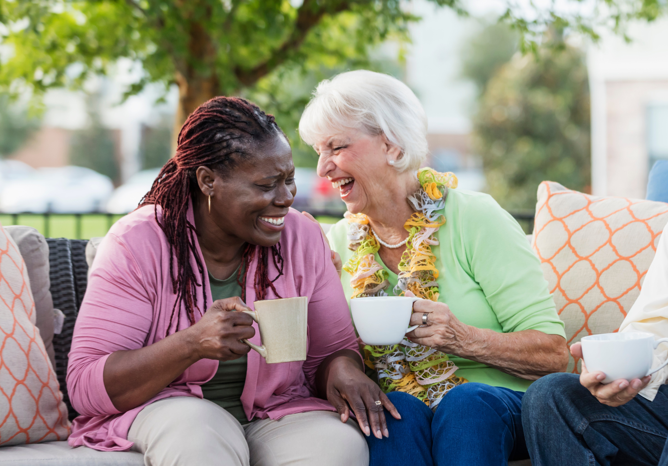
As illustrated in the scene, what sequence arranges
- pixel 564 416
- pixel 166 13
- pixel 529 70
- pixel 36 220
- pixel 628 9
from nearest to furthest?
pixel 564 416, pixel 166 13, pixel 628 9, pixel 36 220, pixel 529 70

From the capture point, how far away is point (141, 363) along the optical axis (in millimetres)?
1752

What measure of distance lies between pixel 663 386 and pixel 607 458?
261 millimetres

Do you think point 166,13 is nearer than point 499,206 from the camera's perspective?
No

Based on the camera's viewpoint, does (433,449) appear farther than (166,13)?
No

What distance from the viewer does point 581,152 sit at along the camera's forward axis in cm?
1557

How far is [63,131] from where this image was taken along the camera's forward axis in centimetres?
3189

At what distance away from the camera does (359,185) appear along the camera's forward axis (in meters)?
2.39

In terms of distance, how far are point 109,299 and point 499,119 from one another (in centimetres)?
1447

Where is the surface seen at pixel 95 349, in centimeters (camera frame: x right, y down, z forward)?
(-70, 34, 181)

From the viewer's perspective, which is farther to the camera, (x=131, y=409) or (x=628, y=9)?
(x=628, y=9)

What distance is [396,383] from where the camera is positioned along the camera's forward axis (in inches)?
89.0

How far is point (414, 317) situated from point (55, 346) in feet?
4.61

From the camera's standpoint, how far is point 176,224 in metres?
2.02

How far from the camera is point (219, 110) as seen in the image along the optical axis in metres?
2.01

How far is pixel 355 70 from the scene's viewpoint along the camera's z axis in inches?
118

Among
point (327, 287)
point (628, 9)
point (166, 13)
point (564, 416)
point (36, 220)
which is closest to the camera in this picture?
point (564, 416)

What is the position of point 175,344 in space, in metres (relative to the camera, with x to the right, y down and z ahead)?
(-0.44, 0.31, 1.74)

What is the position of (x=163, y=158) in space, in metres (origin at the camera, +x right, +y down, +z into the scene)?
(-8.57, -3.74, 31.08)

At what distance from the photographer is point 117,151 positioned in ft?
102

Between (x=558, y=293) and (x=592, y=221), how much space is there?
328mm

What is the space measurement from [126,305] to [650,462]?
155cm

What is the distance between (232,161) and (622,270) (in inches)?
61.0
